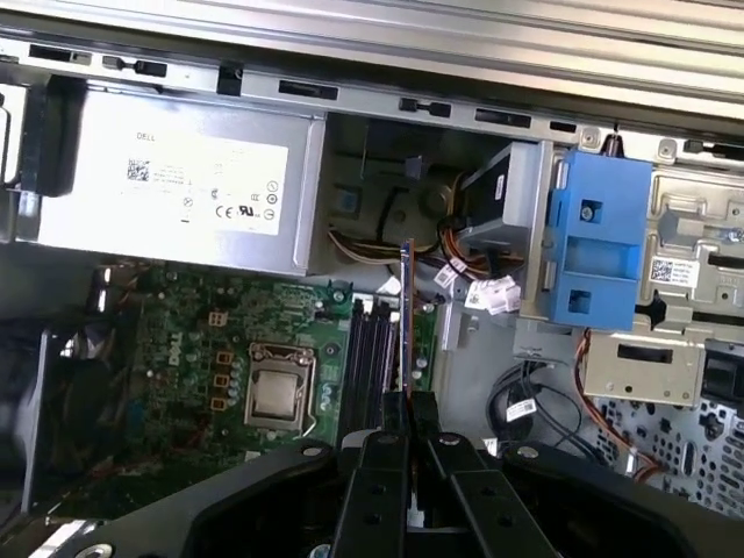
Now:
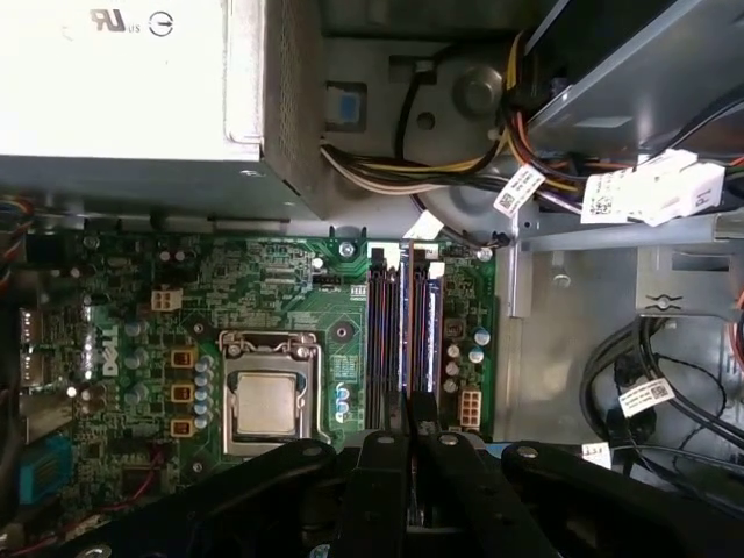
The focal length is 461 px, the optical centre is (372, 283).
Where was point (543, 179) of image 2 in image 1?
[465, 266]
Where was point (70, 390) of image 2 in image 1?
[149, 372]
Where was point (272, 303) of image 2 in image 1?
[286, 327]
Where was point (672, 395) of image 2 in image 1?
[535, 409]
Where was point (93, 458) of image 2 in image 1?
[155, 419]
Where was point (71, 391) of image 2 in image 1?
[149, 372]
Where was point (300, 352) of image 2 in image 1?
[302, 361]
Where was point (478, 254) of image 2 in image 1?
[424, 307]
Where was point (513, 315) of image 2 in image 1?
[445, 349]
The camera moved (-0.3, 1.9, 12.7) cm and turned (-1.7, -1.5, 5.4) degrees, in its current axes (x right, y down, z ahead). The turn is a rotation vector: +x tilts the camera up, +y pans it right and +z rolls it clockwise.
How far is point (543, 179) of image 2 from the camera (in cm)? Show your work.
In image 1: (465, 266)
Lens distortion: small
Corrected for the turn = (465, 266) rotated by (1.7, 1.5, -5.4) degrees = (475, 243)
Parallax in x = 475 - 543 = -68 px
Pixels from centre = 475 - 372 = 103 px
Depth = (focal length * move right - pixels from centre * move ahead) / parallax = (461 * (-0.3) - 103 * 12.7) / (-68) = (-138.3 - 1308.1) / (-68) = -1446.4 / (-68) = 21.3 cm
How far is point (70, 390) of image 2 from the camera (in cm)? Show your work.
In image 1: (149, 372)
Lens distortion: small
Corrected for the turn = (149, 372) rotated by (1.7, 1.5, -5.4) degrees = (173, 377)
Parallax in x = 173 - 70 = 103 px
Pixels from centre = 173 - 372 = -199 px
Depth = (focal length * move right - pixels from centre * move ahead) / parallax = (461 * (-0.3) - (-199) * 12.7) / 103 = (-138.3 - (-2527.3)) / 103 = 2389 / 103 = 23.2 cm
